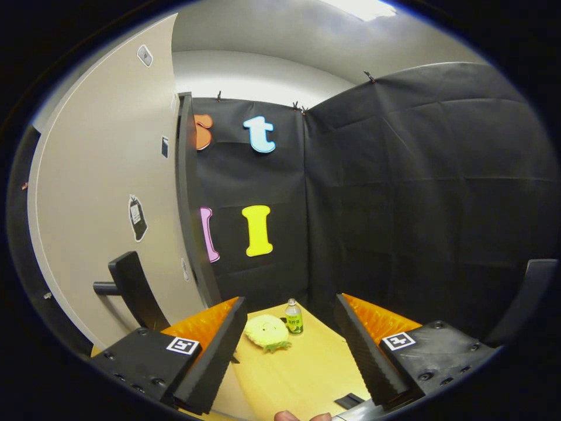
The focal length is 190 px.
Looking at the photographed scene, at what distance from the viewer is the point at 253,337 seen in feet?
1.94

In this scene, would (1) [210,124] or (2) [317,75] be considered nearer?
(1) [210,124]

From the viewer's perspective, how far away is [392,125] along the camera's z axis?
2.248ft

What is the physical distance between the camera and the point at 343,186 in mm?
999

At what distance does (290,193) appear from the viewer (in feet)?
3.95

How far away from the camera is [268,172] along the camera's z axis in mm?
1142

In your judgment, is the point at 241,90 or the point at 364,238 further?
the point at 241,90

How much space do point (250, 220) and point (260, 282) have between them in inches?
17.81

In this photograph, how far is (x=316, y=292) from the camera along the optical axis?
122.1cm

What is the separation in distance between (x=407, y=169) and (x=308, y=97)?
113.7 centimetres

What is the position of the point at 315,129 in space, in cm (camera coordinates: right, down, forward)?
(22.7, -61.9, 115.4)

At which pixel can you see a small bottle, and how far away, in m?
[294, 317], 0.625 m

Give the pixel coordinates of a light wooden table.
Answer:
(302,374)

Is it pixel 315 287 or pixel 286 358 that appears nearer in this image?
pixel 286 358

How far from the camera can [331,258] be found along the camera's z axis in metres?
1.10

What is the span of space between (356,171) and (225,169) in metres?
0.71

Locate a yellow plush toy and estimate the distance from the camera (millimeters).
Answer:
[266, 332], 619 millimeters

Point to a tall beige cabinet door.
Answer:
(104, 193)

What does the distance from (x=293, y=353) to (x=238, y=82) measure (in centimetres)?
182.4

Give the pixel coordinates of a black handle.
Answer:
(128, 287)

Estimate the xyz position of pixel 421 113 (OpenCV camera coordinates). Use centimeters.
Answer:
(58.8, -48.8, 54.1)

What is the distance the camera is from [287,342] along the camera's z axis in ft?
1.86
